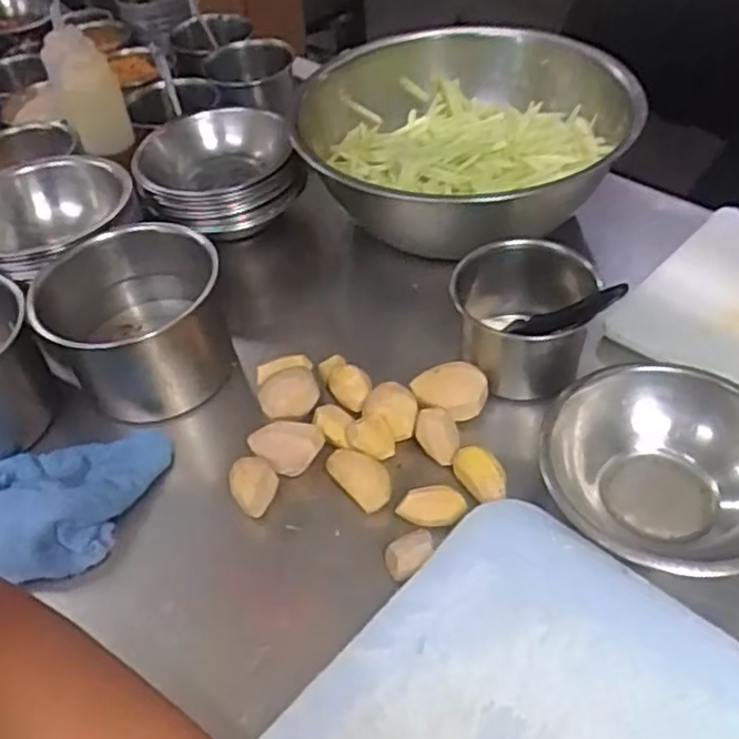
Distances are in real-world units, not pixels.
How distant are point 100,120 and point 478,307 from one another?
499 mm

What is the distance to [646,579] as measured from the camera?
1.525ft

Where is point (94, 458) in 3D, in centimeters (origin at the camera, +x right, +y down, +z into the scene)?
(-23.0, 7.5, 59.8)

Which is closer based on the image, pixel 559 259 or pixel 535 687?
pixel 535 687

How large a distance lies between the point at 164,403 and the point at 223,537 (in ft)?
0.447

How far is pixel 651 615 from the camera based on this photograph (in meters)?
0.445

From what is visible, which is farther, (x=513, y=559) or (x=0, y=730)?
(x=513, y=559)

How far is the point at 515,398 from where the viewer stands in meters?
0.605

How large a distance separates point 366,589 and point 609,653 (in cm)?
16.6

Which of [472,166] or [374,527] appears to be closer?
[374,527]

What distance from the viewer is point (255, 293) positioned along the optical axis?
0.837 meters

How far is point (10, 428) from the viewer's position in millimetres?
610

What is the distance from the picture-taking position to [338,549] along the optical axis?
532 millimetres

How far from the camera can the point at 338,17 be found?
2225mm

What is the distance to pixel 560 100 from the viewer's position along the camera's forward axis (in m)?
0.770

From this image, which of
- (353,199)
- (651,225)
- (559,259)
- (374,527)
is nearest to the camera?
(374,527)

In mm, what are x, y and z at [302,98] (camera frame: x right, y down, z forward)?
(-74, -300, 791)

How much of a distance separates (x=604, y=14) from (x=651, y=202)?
14.78 inches

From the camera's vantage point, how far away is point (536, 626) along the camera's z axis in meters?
0.443

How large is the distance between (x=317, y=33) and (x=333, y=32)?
0.084 m

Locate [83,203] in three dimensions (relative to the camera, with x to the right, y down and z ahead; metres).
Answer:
(-0.294, -0.171, 0.736)

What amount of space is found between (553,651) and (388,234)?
41.1 centimetres

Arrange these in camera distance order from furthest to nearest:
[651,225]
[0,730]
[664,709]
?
[651,225] → [664,709] → [0,730]
